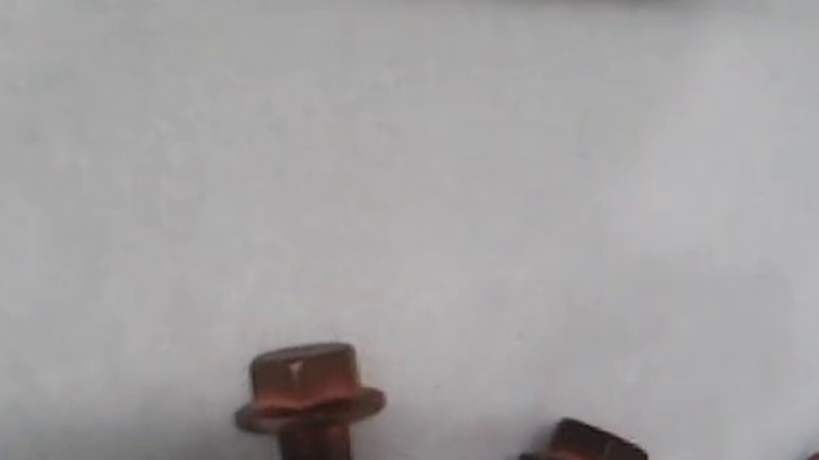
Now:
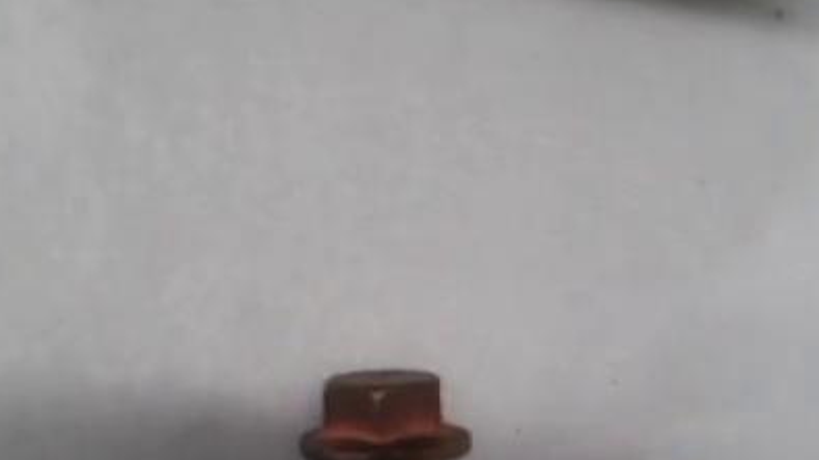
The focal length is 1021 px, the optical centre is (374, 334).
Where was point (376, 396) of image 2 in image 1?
[294, 367]
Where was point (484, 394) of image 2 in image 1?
[402, 359]
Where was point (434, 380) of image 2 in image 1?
[348, 348]
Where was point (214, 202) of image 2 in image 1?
[138, 211]
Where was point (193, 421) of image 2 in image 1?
[139, 407]
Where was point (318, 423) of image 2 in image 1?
[249, 398]
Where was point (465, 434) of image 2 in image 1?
[379, 393]
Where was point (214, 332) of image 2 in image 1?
[150, 327]
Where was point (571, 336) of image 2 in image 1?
[475, 301]
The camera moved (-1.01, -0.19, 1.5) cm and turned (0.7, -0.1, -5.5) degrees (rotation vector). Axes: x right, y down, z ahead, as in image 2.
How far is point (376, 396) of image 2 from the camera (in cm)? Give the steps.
Same point in image 1: (294, 367)
Lens distortion: small
With the camera's turn undone = (294, 367) rotated by (-0.7, 0.1, 5.5) degrees = (292, 372)
Shift in x = 292 - 376 = -84 px
Pixels from centre = 292 - 374 = -82 px
Depth = (focal length × move right - pixels from centre × move ahead) / shift = (1021 × (-1.01) - (-82) × 1.5) / (-84) = (-1031.21 - (-123)) / (-84) = -908.21 / (-84) = 10.8 cm
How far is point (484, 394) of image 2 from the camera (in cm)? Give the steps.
Same point in image 1: (402, 359)
Lens distortion: small
With the camera's turn undone = (402, 359) rotated by (-0.7, 0.1, 5.5) degrees = (401, 374)
Shift in x = 401 - 484 = -83 px
Pixels from centre = 401 - 374 = 27 px
Depth = (focal length × move right - pixels from centre × move ahead) / shift = (1021 × (-1.01) - 27 × 1.5) / (-83) = (-1031.21 - 40.5) / (-83) = -1071.71 / (-83) = 12.9 cm
